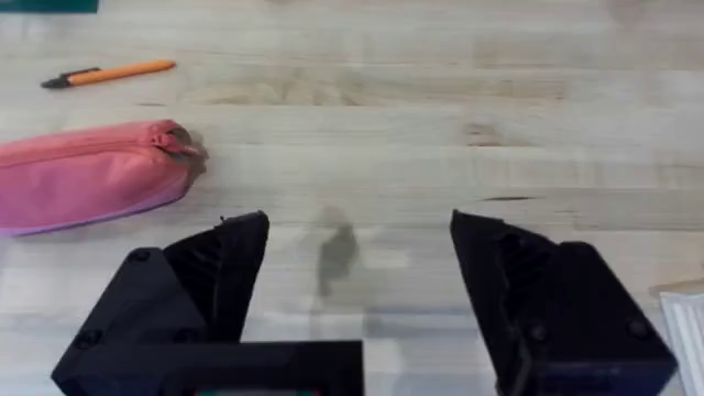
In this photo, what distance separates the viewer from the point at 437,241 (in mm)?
427

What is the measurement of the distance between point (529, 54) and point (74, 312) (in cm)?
56.8

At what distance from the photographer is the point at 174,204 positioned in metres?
0.434

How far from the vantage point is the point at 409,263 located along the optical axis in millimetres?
423

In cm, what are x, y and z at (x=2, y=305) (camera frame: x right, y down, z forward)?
(-36.7, 11.7, 41.7)

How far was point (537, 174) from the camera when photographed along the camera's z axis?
1.437 ft

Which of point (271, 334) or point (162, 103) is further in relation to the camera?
point (162, 103)

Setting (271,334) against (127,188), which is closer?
(127,188)

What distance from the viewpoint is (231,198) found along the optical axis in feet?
1.425

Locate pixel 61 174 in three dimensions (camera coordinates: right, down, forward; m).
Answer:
(-0.266, -0.016, 0.361)

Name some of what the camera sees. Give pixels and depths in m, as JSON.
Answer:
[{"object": "bag", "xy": [89, 175], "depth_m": 0.365}]

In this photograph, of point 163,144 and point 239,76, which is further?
point 239,76

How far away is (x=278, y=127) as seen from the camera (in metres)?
0.447

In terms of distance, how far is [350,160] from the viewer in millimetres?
441

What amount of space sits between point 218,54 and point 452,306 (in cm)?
38.0

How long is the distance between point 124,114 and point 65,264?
0.172 metres

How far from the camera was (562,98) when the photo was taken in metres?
0.452

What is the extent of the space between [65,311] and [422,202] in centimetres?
39.0
